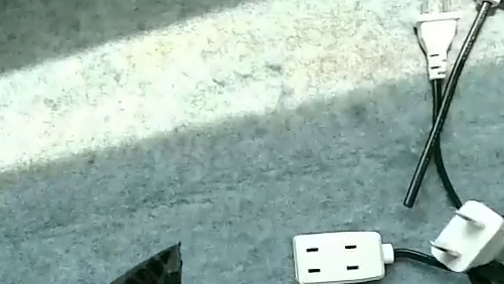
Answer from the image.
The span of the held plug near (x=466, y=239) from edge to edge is 24 millimetres.
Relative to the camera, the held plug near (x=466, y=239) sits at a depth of 149 millimetres.
